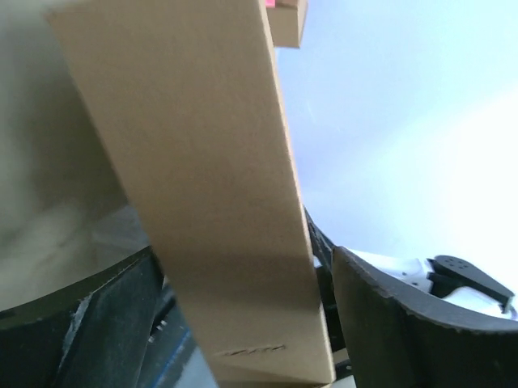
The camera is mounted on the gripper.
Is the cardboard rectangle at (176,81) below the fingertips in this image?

No.

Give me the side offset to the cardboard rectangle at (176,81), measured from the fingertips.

20 mm left.

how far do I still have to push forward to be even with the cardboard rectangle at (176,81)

Approximately 14 mm.

